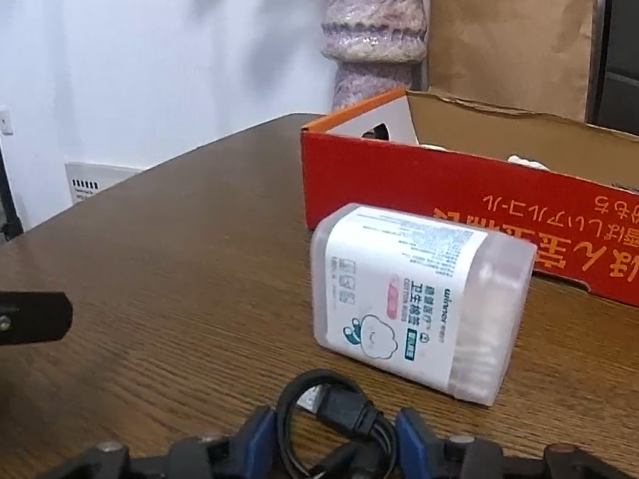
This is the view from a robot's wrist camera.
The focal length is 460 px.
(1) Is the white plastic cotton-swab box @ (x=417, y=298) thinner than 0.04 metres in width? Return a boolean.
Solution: False
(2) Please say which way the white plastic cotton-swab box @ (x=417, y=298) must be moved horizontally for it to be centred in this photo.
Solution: left
